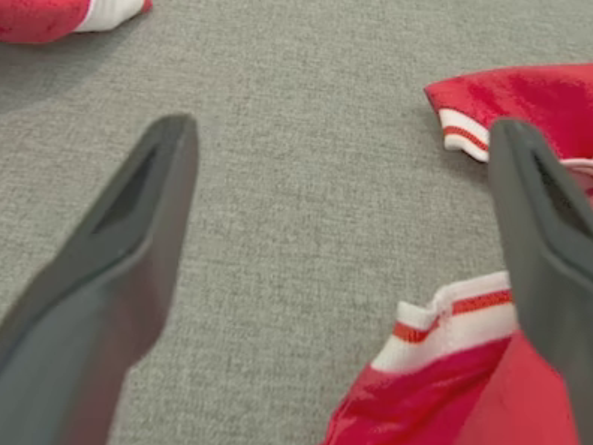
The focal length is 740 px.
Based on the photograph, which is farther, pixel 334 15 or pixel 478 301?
pixel 334 15

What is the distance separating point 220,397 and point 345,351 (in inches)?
1.35

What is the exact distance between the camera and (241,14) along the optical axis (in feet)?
0.96

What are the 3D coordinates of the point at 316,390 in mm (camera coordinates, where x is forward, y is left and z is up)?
(190, -5, -41)

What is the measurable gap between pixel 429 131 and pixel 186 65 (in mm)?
92

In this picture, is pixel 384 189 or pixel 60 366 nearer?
pixel 60 366

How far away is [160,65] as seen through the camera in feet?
0.86

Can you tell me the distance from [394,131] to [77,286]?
0.624ft

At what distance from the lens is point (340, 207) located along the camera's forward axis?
0.23 m

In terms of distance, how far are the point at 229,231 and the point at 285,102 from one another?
62 millimetres

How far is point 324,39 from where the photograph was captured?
28.8 centimetres

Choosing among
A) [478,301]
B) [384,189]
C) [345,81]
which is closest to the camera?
[478,301]

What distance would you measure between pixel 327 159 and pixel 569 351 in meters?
0.16

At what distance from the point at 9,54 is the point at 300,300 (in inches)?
5.50

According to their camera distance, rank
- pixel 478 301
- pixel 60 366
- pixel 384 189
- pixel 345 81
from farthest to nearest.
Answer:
pixel 345 81
pixel 384 189
pixel 478 301
pixel 60 366

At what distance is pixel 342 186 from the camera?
234 millimetres

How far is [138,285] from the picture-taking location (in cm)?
8.3

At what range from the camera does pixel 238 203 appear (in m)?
0.22

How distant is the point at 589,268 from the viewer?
7.9 centimetres

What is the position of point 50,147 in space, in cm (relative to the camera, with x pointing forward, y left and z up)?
(22.9, 7.7, 2.4)

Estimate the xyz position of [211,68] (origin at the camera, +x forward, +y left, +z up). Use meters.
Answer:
(0.265, 0.031, 0.057)

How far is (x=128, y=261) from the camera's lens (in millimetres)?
81
